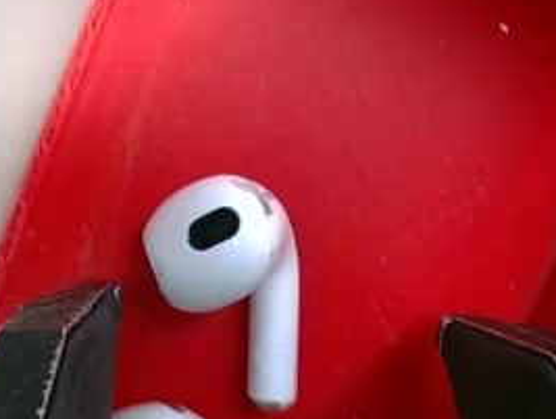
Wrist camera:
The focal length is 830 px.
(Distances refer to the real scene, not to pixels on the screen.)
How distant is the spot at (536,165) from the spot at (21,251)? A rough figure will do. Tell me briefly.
About 7 centimetres, straight-line.
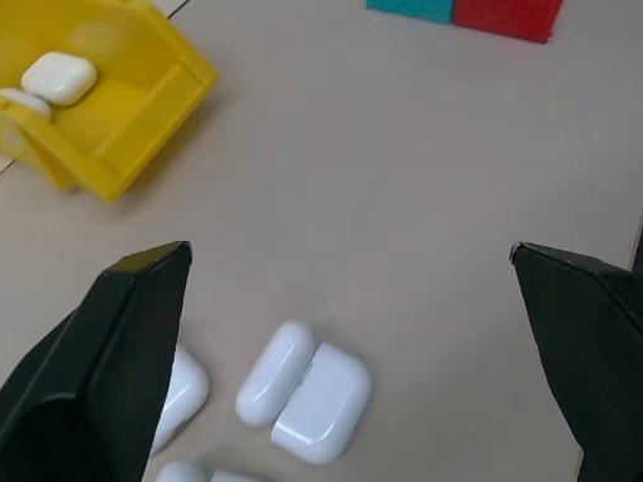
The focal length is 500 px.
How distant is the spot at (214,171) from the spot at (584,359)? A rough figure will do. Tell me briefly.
About 23 centimetres, straight-line.
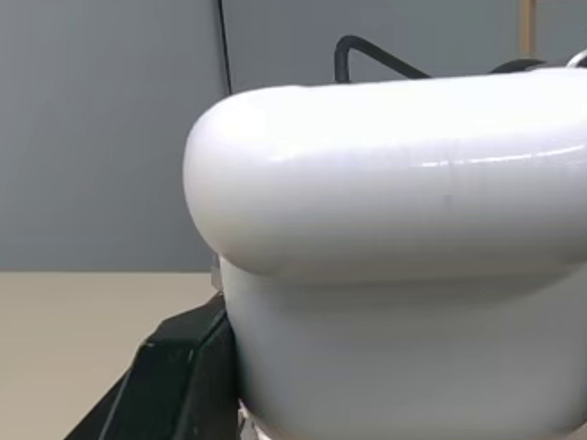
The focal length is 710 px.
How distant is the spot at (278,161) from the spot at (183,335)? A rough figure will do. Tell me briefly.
About 3 centimetres, straight-line.
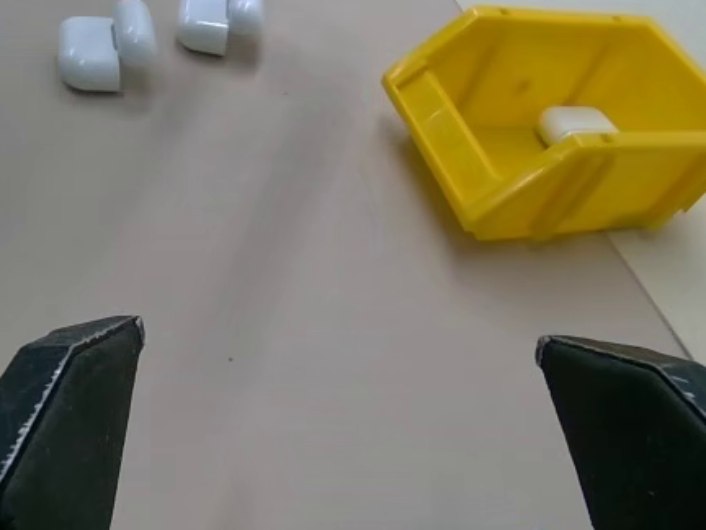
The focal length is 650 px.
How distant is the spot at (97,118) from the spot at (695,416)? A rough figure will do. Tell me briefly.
About 31 centimetres, straight-line.
